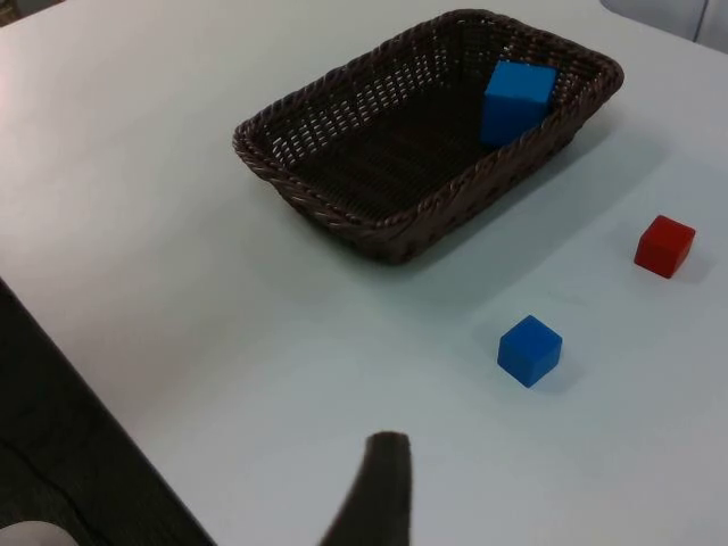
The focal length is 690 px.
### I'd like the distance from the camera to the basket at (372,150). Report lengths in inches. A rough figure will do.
Maybe 25in.

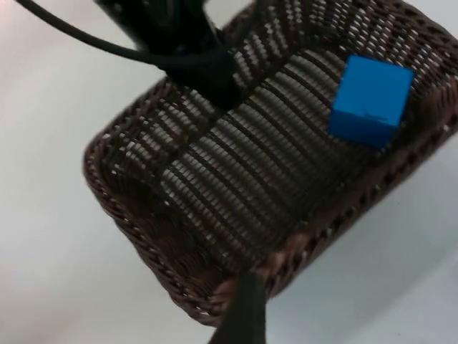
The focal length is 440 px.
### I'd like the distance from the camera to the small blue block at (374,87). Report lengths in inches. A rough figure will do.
Maybe 15in.

